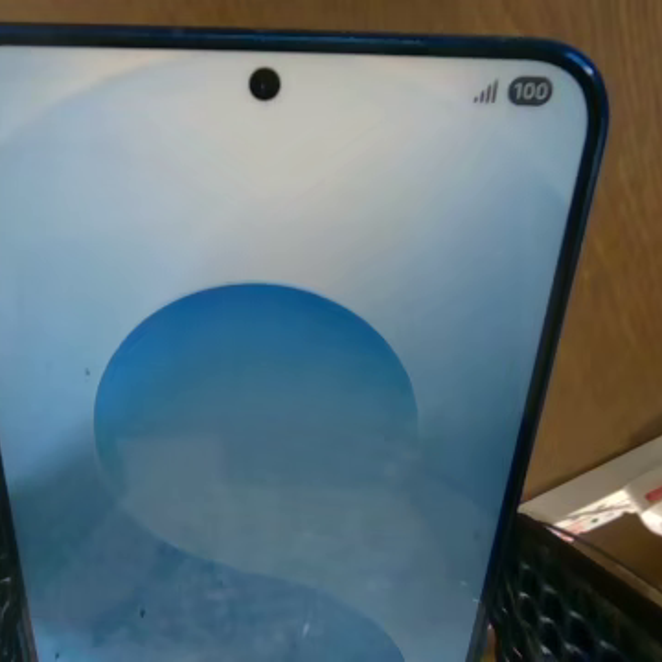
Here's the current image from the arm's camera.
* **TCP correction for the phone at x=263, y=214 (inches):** right 0.0 / up 2.1
